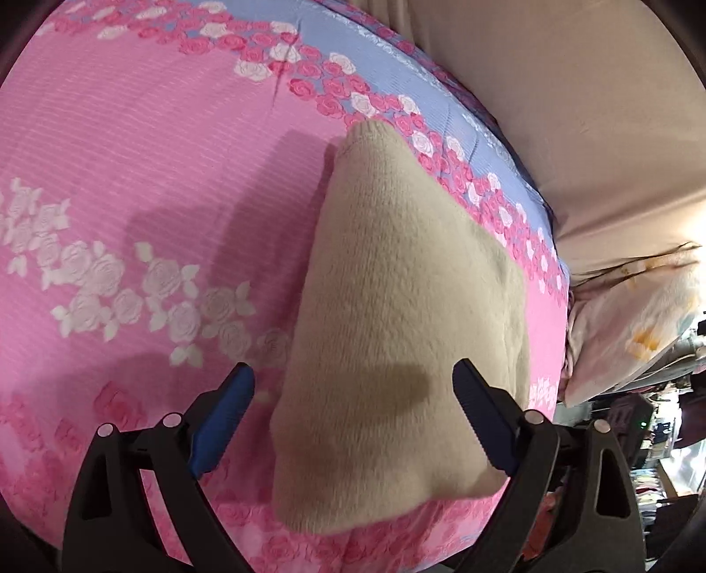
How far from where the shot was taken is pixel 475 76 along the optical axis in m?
0.34

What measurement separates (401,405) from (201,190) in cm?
17.4

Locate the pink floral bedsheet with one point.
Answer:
[132,154]

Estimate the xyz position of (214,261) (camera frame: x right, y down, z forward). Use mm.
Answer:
(-84, -16, 152)

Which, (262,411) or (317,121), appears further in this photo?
(317,121)

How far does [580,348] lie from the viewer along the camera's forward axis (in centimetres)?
53.1

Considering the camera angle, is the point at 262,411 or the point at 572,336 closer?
the point at 262,411

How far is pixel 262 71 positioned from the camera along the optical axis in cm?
18.7

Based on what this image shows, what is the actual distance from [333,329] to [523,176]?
0.60 m

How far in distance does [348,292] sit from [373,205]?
51mm

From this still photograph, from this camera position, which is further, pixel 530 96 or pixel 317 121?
pixel 530 96

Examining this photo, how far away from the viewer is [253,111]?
17.8 cm

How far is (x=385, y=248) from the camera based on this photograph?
0.445 ft

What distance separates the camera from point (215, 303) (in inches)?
5.89

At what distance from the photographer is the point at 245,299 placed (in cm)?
16.0

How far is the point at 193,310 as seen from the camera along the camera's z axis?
0.14 meters

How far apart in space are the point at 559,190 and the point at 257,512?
0.72 metres

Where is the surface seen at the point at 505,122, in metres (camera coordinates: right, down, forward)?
(0.304, -0.327, 0.400)
